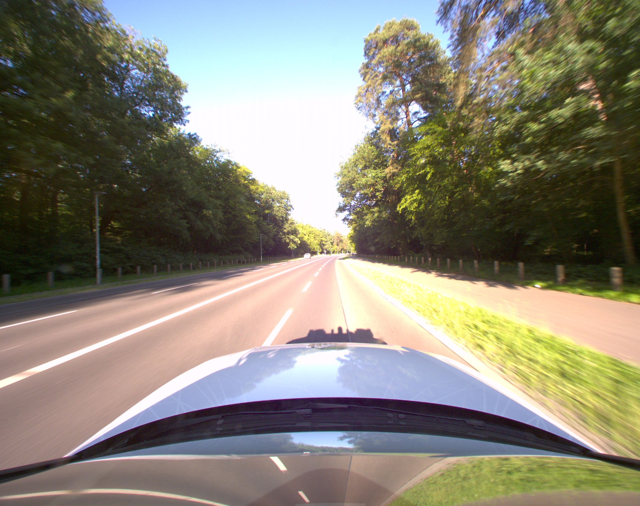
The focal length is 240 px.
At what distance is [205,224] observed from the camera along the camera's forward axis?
27567 mm

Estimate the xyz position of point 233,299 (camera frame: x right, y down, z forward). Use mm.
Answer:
(-3111, 1593, 8160)

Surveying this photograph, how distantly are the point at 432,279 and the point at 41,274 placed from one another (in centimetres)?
2133

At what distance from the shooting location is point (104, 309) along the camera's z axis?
6.79 meters

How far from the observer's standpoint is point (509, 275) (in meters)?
11.2

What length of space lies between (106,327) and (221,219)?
32645mm

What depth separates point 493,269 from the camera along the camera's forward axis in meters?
12.6

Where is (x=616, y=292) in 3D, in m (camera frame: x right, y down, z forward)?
(8.24, 1.15, 6.76)

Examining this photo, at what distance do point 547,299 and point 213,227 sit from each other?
1258 inches

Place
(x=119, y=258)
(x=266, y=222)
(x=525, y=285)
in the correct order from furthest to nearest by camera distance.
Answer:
(x=266, y=222) → (x=119, y=258) → (x=525, y=285)

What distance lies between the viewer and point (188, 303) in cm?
764

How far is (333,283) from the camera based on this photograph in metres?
12.1

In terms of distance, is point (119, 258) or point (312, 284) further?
point (119, 258)

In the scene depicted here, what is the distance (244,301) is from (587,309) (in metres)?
9.04

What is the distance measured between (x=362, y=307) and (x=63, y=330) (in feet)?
21.9

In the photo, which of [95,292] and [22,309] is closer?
[22,309]

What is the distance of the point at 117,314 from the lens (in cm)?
618

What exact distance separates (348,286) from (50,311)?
952 centimetres

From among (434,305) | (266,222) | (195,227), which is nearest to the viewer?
(434,305)

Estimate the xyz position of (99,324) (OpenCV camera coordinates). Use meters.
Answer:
(-4.99, 1.59, 5.30)

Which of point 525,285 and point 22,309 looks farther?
point 525,285

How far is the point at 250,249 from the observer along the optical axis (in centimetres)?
4527

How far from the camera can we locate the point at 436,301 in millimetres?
6685
